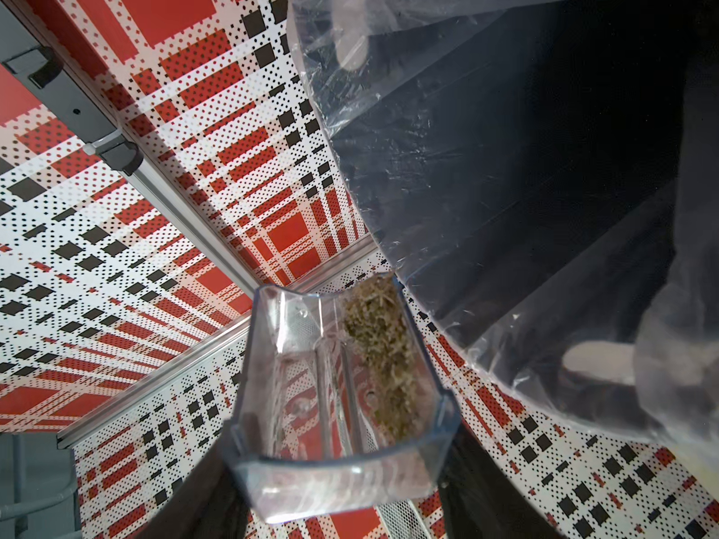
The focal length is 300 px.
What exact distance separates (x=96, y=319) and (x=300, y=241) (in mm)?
355

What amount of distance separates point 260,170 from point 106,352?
41.0cm

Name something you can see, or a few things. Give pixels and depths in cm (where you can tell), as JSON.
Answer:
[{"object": "shavings", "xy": [377, 355]}, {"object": "pencil sharpener tray", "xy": [341, 401], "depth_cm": 10.9}]

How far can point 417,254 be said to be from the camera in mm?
237

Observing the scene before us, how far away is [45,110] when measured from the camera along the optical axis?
9.88 inches

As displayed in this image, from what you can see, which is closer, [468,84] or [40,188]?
[468,84]

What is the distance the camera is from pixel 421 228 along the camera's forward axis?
9.44 inches

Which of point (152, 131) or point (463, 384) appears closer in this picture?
point (152, 131)

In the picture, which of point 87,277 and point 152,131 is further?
point 87,277

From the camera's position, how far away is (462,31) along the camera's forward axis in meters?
0.19

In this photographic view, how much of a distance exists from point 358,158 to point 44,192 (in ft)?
1.08

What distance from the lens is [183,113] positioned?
32.6cm

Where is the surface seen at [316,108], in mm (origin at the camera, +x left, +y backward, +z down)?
(31, -210, -105)

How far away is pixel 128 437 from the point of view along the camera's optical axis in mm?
613

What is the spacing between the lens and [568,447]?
55.2cm

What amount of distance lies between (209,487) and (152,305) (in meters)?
0.52

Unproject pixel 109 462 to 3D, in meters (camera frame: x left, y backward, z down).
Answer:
(0.517, -0.595, 0.372)

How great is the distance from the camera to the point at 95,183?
1.026 ft
